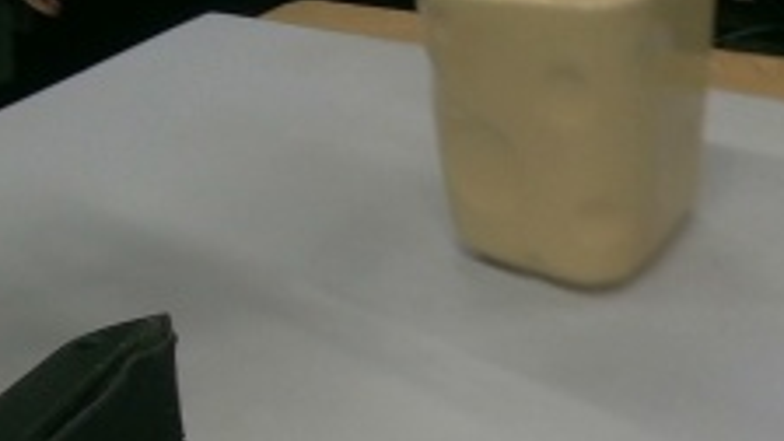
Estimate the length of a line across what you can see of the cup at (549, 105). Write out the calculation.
Actual size ≈ 9.6 cm
Edge pixels: (435, 105), (705, 105)
Apparent size = 705 − 435 = 270 px
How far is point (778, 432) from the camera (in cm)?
22.6
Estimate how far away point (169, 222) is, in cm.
37.7
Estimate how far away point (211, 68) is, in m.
0.536
